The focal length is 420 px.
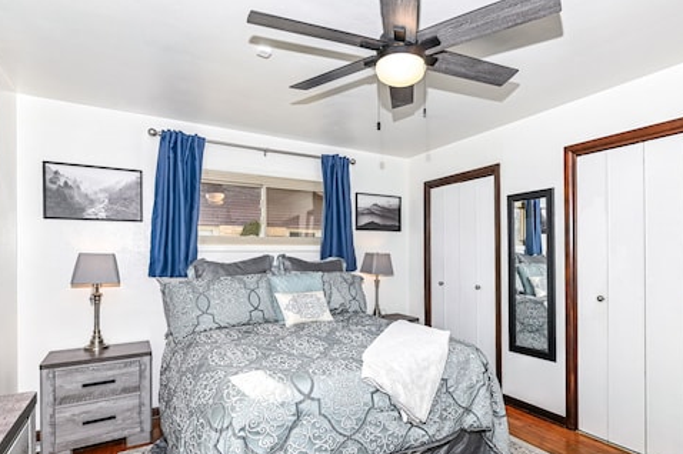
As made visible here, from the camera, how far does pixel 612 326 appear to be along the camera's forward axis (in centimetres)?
278

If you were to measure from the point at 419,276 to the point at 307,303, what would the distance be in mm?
2001

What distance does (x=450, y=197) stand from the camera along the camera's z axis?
4.36 metres

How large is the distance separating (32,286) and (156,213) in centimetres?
98

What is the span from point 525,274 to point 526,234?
344 mm

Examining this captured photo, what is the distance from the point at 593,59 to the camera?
245 cm

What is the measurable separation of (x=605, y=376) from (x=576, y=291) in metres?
0.63

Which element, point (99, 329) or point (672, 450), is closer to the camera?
point (672, 450)

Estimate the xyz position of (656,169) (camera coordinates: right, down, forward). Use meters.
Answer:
(2.07, -0.38, 2.59)

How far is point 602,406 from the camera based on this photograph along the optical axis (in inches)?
110

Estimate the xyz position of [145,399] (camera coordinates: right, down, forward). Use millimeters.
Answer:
(-1381, 1231, 3049)

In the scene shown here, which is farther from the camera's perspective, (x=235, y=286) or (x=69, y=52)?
(x=235, y=286)

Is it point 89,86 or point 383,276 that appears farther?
point 383,276

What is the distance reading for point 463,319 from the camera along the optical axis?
13.6 ft

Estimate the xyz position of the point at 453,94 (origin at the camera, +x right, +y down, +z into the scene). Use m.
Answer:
(0.83, -0.96, 3.06)

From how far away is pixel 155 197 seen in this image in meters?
3.61

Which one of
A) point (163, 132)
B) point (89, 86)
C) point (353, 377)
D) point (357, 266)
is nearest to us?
point (353, 377)

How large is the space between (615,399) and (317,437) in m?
2.24

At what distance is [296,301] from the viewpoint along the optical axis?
3149mm

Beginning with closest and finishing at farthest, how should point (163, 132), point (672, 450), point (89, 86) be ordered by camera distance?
point (672, 450) → point (89, 86) → point (163, 132)

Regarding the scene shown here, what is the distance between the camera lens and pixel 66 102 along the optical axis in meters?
3.44

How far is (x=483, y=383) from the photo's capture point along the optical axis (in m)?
2.31

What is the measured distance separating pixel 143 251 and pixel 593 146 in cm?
362
